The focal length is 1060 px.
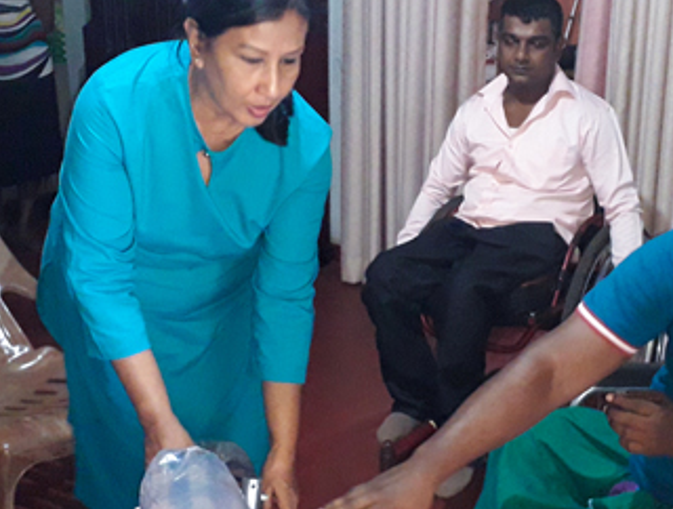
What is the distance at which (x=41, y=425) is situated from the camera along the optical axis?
2294 mm

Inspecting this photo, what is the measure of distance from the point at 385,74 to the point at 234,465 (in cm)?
283

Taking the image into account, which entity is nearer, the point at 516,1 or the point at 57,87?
the point at 516,1

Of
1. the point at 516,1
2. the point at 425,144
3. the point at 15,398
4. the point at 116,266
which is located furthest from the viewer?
the point at 425,144

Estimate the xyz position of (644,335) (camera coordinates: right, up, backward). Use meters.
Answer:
(0.49, -0.13, -1.65)

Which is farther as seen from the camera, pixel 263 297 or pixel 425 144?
pixel 425 144

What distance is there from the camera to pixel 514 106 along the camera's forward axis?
3.06 meters

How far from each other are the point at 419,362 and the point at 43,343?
1.42m

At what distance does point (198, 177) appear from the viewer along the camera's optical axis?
155 centimetres

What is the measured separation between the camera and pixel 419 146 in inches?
156

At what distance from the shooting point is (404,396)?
2.88 m

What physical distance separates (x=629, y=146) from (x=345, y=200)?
4.08ft

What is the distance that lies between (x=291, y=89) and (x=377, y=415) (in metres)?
1.77

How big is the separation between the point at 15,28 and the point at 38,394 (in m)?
2.43

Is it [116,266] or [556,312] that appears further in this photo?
[556,312]

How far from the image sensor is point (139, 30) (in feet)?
15.0

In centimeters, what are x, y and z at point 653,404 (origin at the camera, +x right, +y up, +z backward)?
(47, -23, -156)

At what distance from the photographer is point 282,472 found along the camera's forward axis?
1592mm

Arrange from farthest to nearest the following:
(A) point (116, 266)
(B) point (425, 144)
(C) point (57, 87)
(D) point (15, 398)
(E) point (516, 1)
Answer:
(C) point (57, 87) → (B) point (425, 144) → (E) point (516, 1) → (D) point (15, 398) → (A) point (116, 266)

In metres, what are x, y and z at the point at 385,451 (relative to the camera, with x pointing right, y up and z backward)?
(0.13, -0.50, -2.66)

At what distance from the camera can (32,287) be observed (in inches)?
105

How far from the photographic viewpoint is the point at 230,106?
1.48 m

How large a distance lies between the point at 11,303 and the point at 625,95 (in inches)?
90.1
